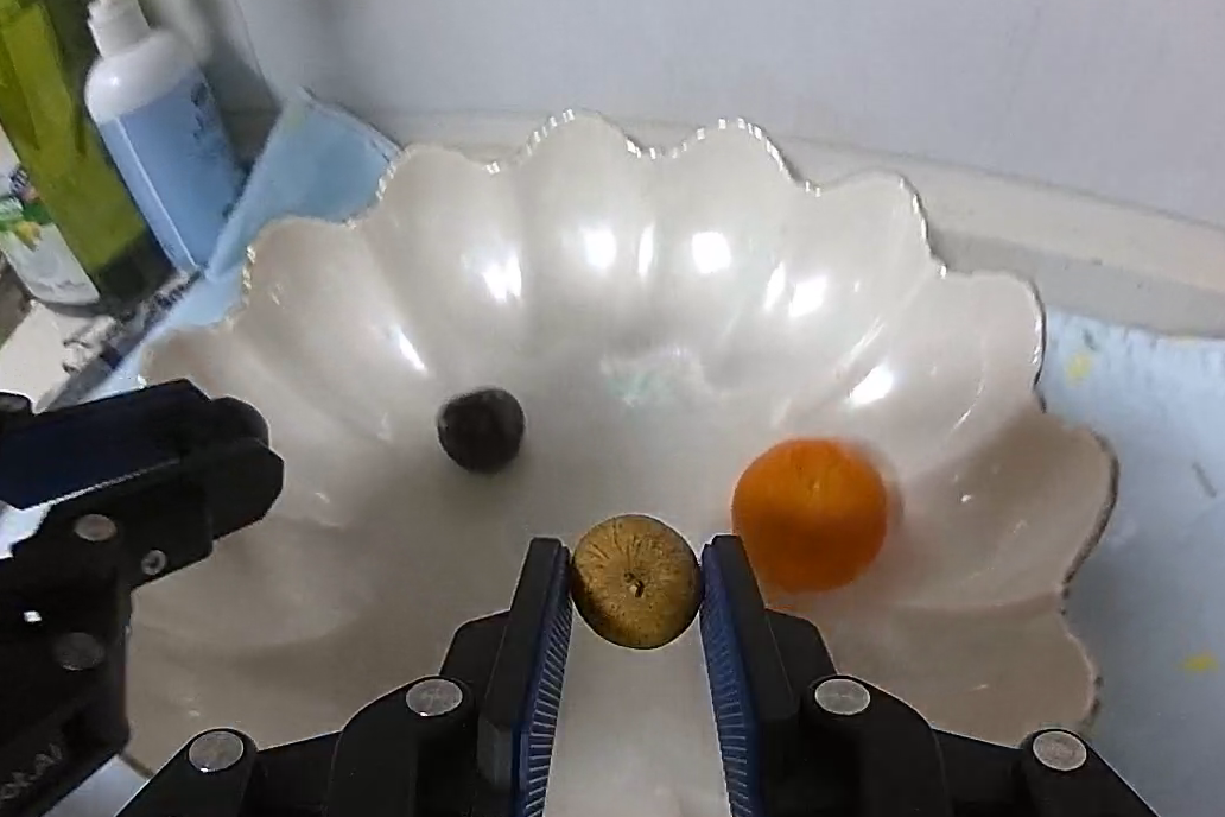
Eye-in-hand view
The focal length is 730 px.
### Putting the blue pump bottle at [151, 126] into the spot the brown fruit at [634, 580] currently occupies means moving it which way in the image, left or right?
right

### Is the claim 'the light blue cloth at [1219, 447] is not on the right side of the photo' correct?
no

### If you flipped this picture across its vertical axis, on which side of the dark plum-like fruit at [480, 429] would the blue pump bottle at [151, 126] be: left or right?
right

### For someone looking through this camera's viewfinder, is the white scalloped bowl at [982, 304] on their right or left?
right

